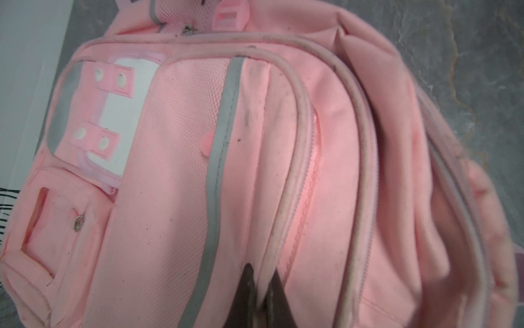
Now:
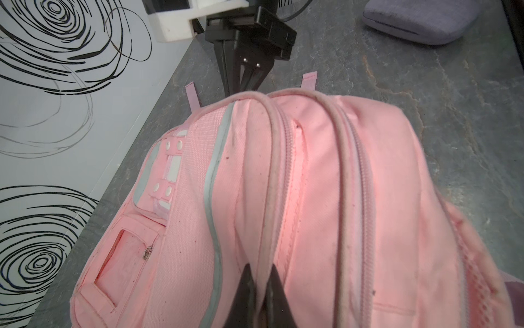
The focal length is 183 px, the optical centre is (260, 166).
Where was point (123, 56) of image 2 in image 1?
out of view
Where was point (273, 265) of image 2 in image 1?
moved
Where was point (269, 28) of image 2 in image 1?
moved
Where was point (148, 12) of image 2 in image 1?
moved
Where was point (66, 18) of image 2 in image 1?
out of view
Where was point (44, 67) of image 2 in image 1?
out of view
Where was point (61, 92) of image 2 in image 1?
out of view
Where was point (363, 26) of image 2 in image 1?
out of view
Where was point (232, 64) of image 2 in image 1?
moved
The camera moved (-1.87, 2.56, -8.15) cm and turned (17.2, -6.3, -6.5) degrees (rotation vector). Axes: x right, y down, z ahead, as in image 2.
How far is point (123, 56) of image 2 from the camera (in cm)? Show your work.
Match in image 1: out of view, so can't triangulate
Depth: about 49.7 cm
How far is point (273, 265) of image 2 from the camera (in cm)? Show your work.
Match in image 1: it moved, so can't triangulate
Depth: about 8.4 cm
